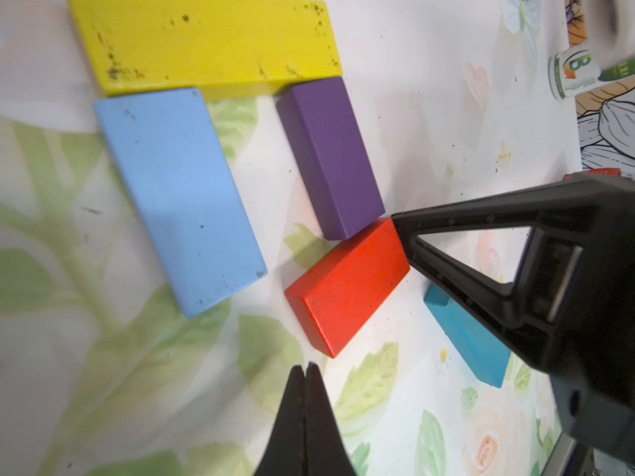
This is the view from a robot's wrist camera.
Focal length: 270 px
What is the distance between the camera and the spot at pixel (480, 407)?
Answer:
~205mm
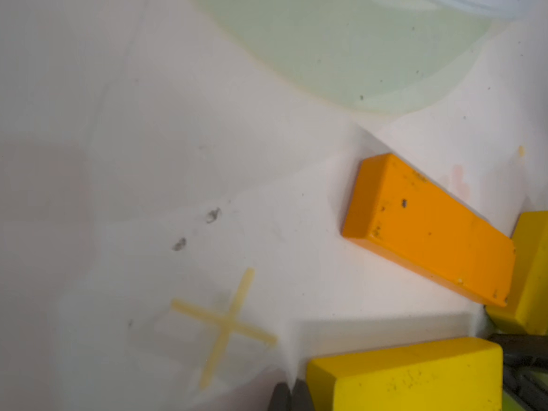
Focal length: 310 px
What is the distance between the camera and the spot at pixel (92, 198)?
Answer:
~77mm
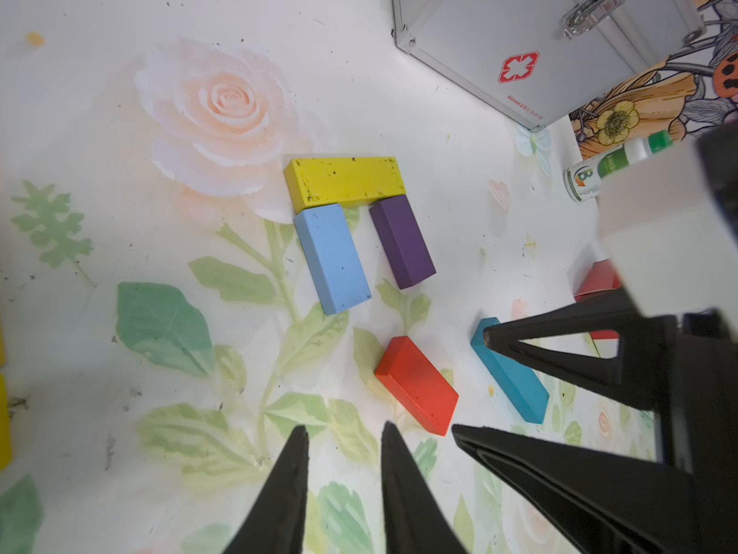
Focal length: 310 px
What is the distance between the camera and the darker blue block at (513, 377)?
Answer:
~271mm
